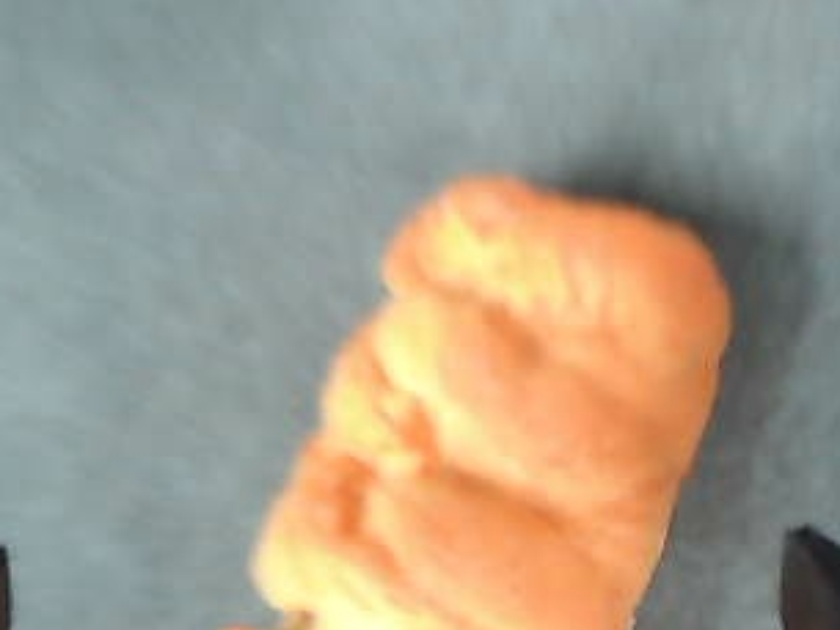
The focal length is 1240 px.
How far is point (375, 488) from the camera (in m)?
0.187
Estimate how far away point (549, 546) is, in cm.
17.5
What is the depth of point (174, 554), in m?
0.230
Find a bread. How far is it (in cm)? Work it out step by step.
Pixel: (466, 526)
Edges: (289, 482), (632, 611)
Span in pixels = √((632 - 289)² + (611 - 482)²) = 366 px
True span ≈ 5.6 cm
Depth = focal length · true span / span in pixels = 1240 · 5.6 / 366 = 19.0 cm
